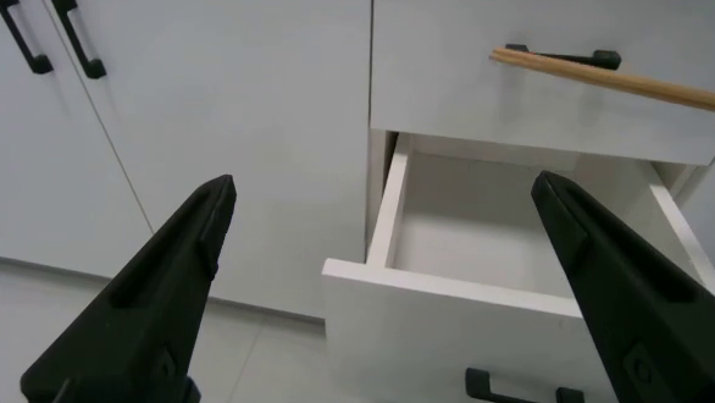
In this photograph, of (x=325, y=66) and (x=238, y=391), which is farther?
(x=238, y=391)

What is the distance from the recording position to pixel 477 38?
1.301 ft

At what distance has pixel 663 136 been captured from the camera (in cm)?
41.9

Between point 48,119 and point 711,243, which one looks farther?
point 48,119

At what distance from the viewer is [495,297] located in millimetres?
304

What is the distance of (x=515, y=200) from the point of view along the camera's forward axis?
63.7 centimetres

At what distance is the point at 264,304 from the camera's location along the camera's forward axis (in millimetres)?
740

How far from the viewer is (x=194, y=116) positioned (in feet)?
1.703

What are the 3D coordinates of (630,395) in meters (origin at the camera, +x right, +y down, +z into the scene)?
(0.059, 0.042, 0.084)

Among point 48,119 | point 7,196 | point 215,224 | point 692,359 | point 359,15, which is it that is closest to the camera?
point 692,359

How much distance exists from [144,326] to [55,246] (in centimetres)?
89.2

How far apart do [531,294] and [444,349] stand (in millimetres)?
98

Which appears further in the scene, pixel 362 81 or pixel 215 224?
pixel 362 81

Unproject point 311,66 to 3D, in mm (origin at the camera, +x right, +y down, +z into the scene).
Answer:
(-51, -149, 446)

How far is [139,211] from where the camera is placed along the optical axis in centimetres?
65.5

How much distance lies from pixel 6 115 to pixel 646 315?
783 millimetres

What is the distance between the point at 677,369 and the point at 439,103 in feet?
1.310

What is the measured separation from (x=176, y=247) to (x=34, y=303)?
1.053 meters

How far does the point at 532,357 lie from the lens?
1.114 ft

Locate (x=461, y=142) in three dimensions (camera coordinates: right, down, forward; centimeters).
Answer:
(17.9, -10.1, 69.1)

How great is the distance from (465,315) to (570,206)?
8.92 inches

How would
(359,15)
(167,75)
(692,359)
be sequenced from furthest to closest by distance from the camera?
(167,75) → (359,15) → (692,359)

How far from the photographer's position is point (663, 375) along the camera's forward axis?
0.244 ft
